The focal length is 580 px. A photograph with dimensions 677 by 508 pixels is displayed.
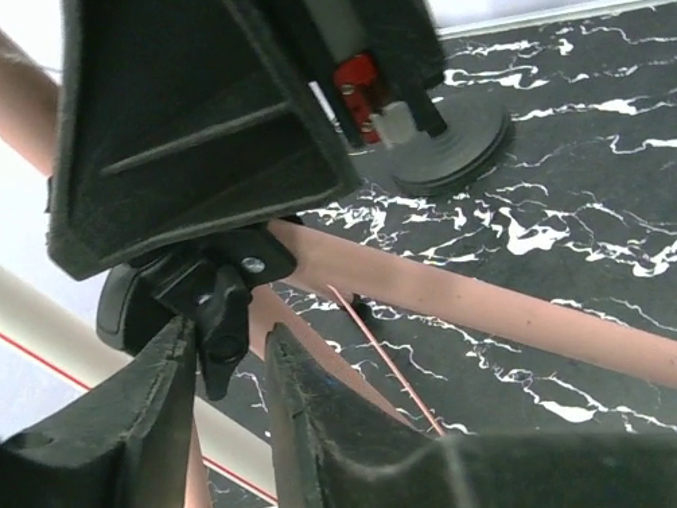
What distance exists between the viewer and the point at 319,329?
0.485 m

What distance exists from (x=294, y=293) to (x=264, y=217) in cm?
40.4

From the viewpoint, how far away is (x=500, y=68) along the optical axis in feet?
1.877

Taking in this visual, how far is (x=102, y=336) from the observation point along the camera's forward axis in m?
0.146

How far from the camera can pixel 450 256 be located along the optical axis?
461mm

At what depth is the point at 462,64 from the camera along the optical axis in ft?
2.001

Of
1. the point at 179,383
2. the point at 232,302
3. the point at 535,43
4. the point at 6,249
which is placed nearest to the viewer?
the point at 179,383

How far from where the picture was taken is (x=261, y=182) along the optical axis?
0.124 meters

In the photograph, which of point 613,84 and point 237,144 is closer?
point 237,144

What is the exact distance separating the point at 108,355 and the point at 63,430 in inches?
6.44

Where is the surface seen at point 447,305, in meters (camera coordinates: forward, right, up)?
(0.163, 0.028, -0.014)

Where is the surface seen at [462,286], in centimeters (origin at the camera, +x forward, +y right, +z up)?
(16.4, 3.2, -0.9)

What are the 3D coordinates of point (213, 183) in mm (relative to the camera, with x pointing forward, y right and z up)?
(126, -28, 15)

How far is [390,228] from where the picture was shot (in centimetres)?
51.5

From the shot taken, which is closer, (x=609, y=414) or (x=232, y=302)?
(x=232, y=302)

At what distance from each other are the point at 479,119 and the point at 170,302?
0.427 meters

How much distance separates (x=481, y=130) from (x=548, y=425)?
25.7 cm

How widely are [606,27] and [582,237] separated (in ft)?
0.728

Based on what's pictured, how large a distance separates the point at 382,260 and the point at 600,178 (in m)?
0.325

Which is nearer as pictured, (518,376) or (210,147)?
(210,147)

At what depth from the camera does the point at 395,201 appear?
53.4 cm

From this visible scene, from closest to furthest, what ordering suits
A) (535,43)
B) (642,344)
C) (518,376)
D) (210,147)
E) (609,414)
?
(210,147) < (642,344) < (609,414) < (518,376) < (535,43)

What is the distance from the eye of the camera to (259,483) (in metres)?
0.292
